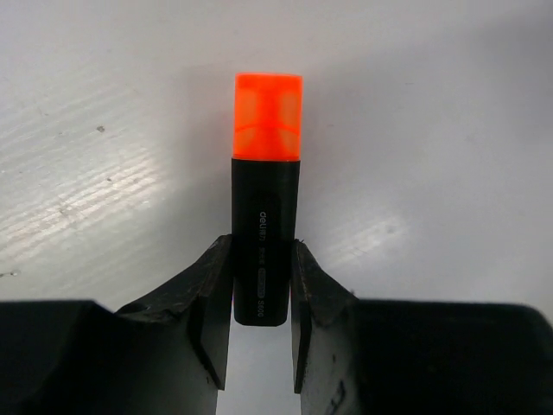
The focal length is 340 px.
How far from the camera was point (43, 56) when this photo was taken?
0.469 feet

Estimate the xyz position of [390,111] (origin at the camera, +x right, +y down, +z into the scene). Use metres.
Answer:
(0.063, -0.055, 0.185)

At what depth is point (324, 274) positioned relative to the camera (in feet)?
0.336

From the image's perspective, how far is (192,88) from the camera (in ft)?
0.522

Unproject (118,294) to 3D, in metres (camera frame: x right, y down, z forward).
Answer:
(-0.075, 0.040, 0.161)

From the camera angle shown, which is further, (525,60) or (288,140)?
(525,60)

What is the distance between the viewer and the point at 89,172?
0.499 feet

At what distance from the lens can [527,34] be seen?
0.202 metres

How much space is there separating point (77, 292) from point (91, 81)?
96mm

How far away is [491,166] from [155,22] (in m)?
0.202

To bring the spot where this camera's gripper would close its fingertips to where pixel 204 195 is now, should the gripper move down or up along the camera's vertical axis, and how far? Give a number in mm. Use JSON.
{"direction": "up", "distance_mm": 24}

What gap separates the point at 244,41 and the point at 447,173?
13.5 cm

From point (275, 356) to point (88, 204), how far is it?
0.122m

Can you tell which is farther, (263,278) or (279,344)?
(279,344)

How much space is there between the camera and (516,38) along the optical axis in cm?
20.0

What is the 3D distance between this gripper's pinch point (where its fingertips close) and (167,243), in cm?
4.9

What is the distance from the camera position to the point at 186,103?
6.27 inches

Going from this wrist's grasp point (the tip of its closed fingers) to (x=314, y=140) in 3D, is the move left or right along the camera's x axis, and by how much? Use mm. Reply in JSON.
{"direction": "right", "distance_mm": 26}

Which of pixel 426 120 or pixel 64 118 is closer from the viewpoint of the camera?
pixel 64 118

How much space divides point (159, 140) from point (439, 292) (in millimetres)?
181

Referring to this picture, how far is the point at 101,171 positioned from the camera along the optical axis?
153mm

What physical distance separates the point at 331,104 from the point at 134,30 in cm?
9.9

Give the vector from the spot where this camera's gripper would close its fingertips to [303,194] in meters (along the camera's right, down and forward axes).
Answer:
(0.020, -0.025, 0.029)

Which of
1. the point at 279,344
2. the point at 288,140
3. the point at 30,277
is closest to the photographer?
the point at 288,140

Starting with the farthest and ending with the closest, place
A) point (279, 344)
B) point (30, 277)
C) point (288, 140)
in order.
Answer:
point (279, 344), point (30, 277), point (288, 140)

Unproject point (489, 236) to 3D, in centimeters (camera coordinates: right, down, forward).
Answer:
(13.3, 1.6, 21.0)

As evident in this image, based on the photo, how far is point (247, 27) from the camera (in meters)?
0.162
